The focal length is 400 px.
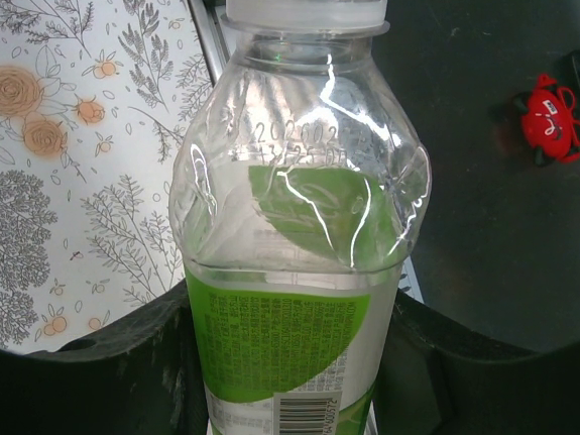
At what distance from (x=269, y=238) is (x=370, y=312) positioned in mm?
28

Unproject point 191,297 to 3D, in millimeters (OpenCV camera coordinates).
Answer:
(-23, 18, 91)

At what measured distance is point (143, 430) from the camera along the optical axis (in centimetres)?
7.2

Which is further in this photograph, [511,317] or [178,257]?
[511,317]

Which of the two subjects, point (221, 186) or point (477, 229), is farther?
point (477, 229)

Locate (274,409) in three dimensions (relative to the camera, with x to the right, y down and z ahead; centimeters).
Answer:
(-0.4, 4.8, 9.9)

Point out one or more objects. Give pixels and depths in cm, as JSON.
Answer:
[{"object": "dark floor", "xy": [512, 262], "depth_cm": 40.1}, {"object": "green-labelled bottle", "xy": [291, 283], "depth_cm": 7.8}]

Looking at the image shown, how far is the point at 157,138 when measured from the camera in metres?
0.320

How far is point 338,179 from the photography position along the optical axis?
0.255ft

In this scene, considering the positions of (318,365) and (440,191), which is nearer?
(318,365)

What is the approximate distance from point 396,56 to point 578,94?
216 mm

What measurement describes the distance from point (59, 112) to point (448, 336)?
324 mm

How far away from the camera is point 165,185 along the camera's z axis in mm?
318

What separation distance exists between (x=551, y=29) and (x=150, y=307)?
1.737 ft

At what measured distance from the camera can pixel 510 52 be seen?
0.424 meters

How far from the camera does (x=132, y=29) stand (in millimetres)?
322

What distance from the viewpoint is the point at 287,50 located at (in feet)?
0.243

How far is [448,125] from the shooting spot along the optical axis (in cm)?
39.5
